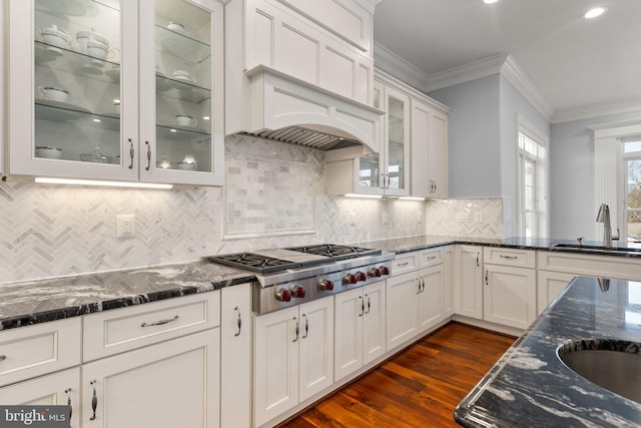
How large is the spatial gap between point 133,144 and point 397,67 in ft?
10.4

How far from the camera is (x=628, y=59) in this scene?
150 inches

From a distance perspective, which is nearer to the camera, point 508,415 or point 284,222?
point 508,415

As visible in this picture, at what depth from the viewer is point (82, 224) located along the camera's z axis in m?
1.70

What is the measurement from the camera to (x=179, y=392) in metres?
1.47

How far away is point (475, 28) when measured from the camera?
123 inches

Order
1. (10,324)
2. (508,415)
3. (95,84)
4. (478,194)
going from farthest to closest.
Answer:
1. (478,194)
2. (95,84)
3. (10,324)
4. (508,415)

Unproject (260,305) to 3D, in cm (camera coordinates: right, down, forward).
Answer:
(-30, 47, 169)

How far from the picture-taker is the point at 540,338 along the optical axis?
874 mm

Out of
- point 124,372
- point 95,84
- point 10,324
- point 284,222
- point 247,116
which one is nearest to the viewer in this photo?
point 10,324

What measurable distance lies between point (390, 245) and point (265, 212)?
4.25ft

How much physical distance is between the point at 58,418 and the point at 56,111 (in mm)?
1202

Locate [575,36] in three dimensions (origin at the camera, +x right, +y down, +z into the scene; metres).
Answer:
(2.53, -1.76, 3.29)

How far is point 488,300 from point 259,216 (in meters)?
2.54

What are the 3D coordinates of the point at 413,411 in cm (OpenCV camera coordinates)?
(58, 124, 208)

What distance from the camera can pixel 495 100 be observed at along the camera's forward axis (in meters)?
3.73

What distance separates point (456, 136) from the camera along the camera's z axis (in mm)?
4039

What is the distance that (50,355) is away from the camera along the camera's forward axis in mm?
1138

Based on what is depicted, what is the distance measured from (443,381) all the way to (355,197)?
1690mm

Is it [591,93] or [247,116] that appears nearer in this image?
[247,116]

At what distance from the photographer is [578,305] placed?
116 cm

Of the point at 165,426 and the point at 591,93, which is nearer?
the point at 165,426

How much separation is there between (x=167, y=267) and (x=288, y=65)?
1.44m
